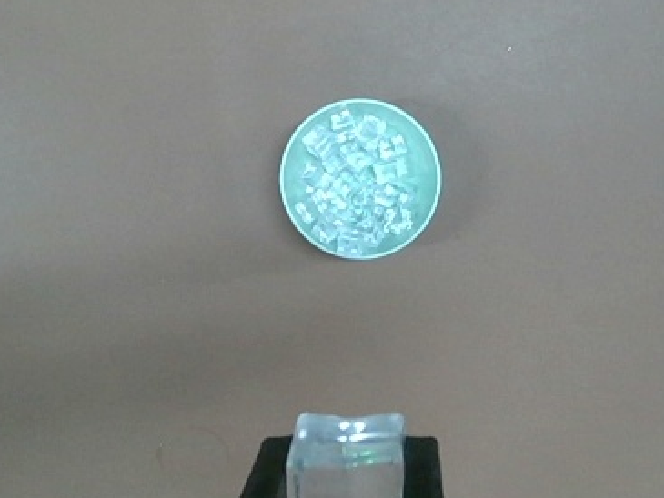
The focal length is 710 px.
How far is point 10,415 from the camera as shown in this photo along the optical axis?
2.302 ft

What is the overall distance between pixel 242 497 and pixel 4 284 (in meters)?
0.612

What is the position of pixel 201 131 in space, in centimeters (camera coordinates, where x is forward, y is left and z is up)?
(63.7, 11.6, 10.5)

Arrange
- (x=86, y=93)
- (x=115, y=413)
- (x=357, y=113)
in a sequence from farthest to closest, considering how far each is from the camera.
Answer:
(x=115, y=413)
(x=86, y=93)
(x=357, y=113)

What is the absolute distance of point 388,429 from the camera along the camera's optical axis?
15.6 cm

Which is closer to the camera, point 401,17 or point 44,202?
point 401,17

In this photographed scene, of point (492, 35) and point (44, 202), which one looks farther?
point (44, 202)

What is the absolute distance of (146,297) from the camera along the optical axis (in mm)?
669

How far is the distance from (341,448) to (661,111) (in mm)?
564

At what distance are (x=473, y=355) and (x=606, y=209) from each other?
182 mm

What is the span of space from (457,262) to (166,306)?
0.892 feet

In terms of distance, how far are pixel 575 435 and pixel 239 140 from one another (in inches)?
16.56

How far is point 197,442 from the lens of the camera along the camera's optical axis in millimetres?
693

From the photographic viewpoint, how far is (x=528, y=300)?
0.643 meters

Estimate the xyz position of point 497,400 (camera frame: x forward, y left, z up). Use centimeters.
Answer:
(66.4, -15.8, -14.4)

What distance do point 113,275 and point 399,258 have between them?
0.263 metres

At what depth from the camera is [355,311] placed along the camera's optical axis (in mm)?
657

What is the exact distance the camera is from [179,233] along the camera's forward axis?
65.6cm

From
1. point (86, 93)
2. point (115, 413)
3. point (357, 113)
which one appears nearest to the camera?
point (357, 113)

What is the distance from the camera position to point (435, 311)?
65.2cm

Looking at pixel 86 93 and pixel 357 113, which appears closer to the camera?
pixel 357 113

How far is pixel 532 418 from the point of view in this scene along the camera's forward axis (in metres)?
0.664

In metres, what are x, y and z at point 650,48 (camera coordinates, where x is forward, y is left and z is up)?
(0.593, -0.282, 0.178)
